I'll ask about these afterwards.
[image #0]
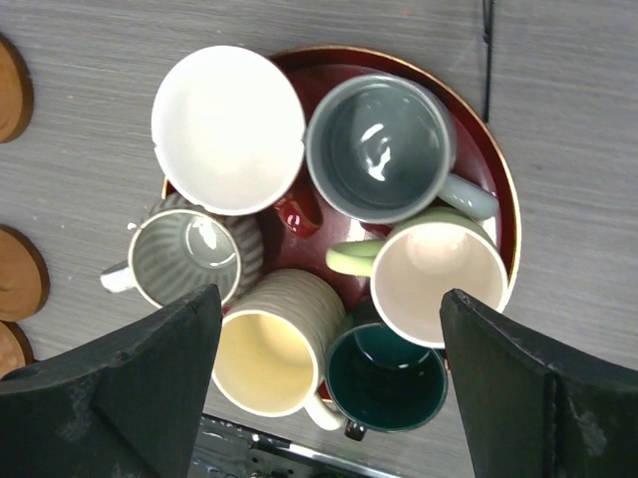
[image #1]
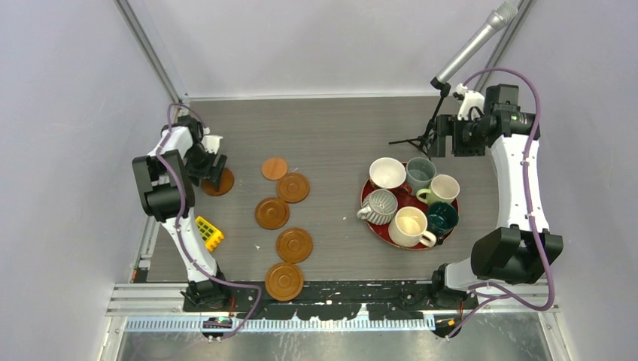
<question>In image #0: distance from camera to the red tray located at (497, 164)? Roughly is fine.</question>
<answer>0.32 metres.</answer>
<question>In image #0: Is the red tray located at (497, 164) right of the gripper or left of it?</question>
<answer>Right.</answer>
